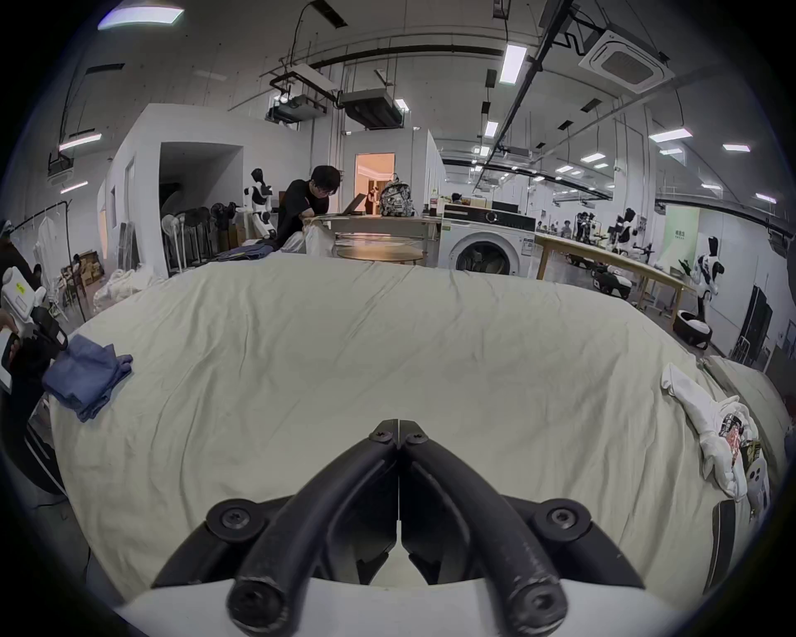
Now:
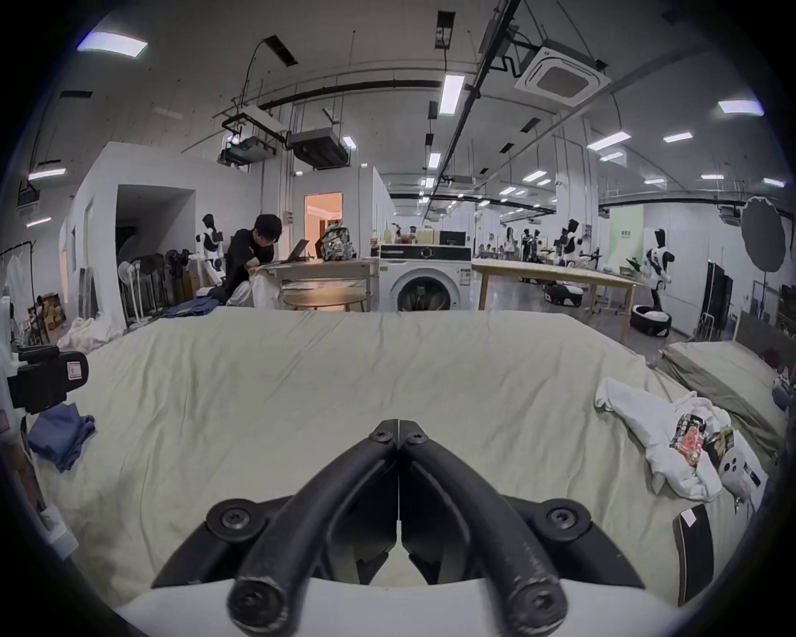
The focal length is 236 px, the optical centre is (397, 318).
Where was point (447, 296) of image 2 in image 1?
[505, 265]
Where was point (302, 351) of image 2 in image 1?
[374, 297]
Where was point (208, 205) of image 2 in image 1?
[256, 162]
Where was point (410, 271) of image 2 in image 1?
[473, 233]
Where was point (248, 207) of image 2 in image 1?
[297, 165]
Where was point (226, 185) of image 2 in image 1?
[274, 143]
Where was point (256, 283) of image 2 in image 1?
[311, 234]
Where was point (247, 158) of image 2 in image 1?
[297, 116]
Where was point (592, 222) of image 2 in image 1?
[647, 215]
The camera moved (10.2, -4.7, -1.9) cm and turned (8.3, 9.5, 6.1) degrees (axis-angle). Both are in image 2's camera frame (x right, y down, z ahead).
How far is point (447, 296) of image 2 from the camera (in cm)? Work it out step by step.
Same point in image 1: (505, 265)
Lens distortion: too large to triangulate
Depth ≈ 154.3 cm
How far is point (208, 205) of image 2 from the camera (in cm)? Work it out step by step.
Same point in image 1: (256, 162)
Lens distortion: too large to triangulate
Depth ≈ 369.2 cm
